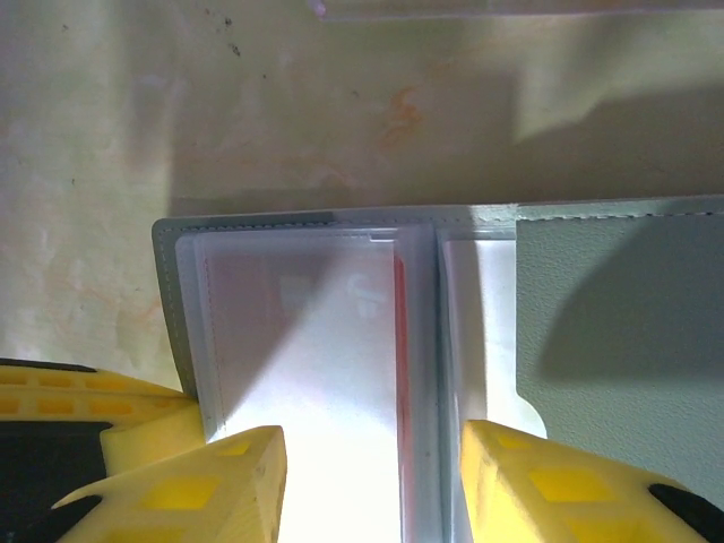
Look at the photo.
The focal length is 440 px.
Tell me: the point at (x=368, y=352) or the point at (x=186, y=187), which is nearer the camera? The nearer one is the point at (x=368, y=352).
How far from the camera would you say the point at (x=166, y=463) is, in m? It's 0.074 meters away.
Distance from camera to the point at (x=179, y=216): does it exceed 0.1 meters? Answer yes or no. Yes
Range to the point at (x=629, y=52), in m? About 0.083 meters.
Could you estimate how far the point at (x=363, y=270) is from the camera, in m? Approximately 0.099 meters.
What's the z-distance of the point at (x=656, y=399) from the camera, in m? 0.086 meters or so.
